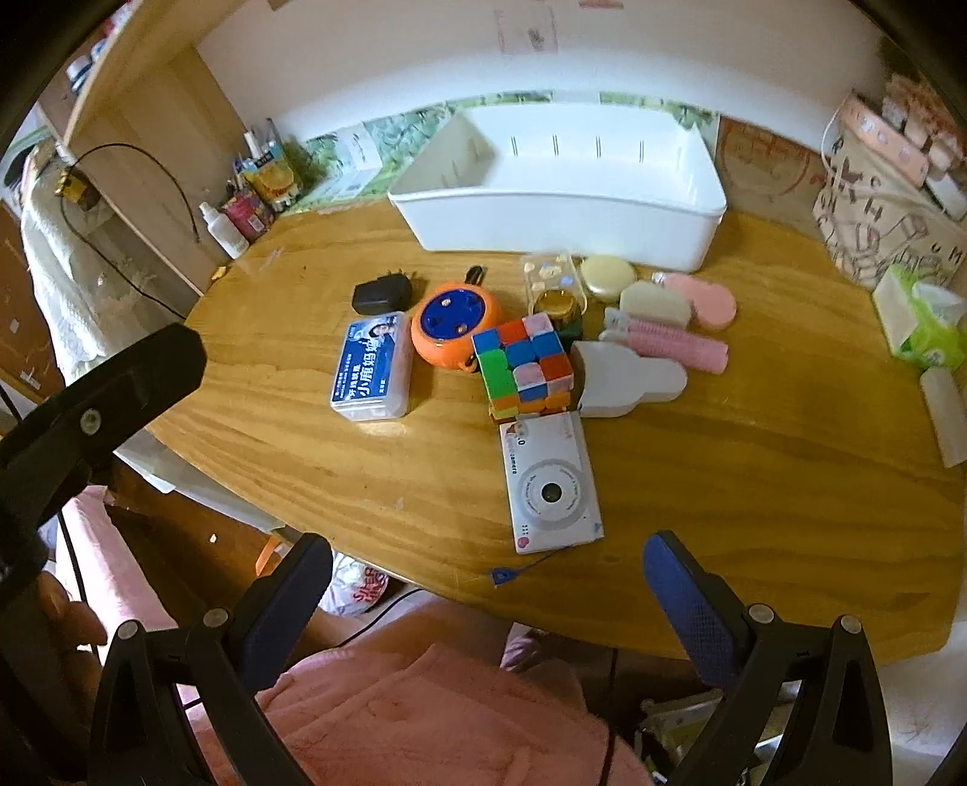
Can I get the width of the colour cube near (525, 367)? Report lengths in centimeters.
6.3
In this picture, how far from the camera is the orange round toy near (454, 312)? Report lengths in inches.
12.5
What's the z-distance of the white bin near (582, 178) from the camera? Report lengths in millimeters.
414
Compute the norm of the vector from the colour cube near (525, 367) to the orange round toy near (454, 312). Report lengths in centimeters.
9.4
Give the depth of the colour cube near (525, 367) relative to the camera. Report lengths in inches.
10.6
